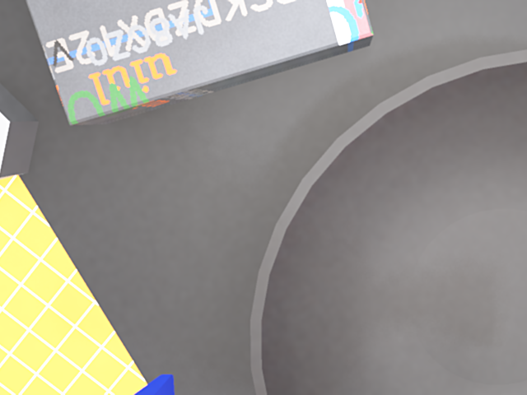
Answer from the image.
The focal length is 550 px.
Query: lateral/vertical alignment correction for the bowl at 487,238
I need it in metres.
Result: right: 0.047 / up: 0.039
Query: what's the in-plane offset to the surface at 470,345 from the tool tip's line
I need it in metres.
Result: right: 0.042 / up: 0.000
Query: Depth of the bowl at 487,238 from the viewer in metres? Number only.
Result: 0.189
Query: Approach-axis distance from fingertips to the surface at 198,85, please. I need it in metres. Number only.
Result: 0.006
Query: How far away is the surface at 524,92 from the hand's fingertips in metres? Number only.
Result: 0.100
